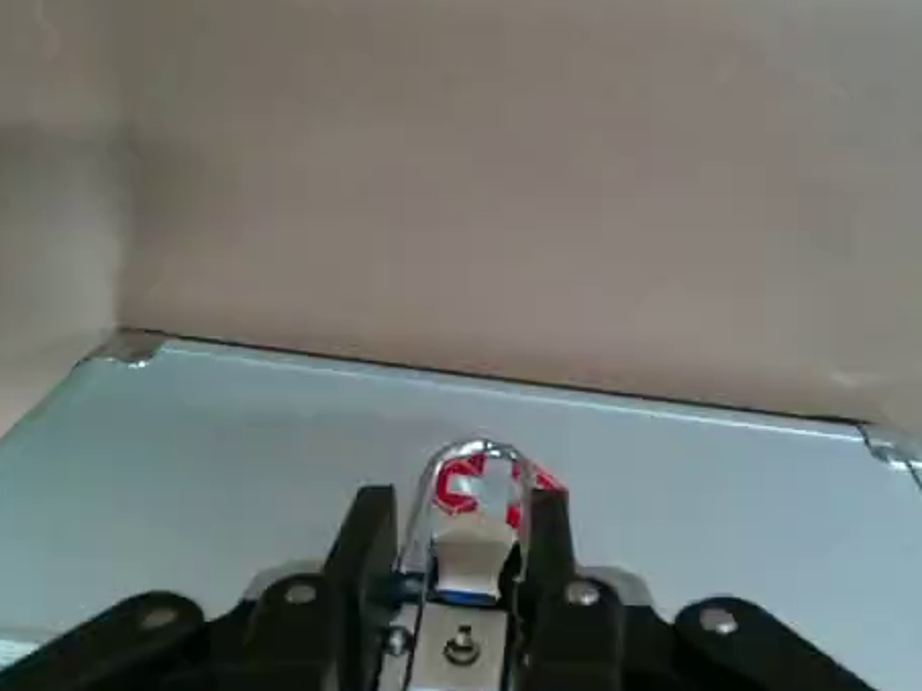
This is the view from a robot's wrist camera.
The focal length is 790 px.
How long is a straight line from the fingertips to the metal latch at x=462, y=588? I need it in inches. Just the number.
0.6
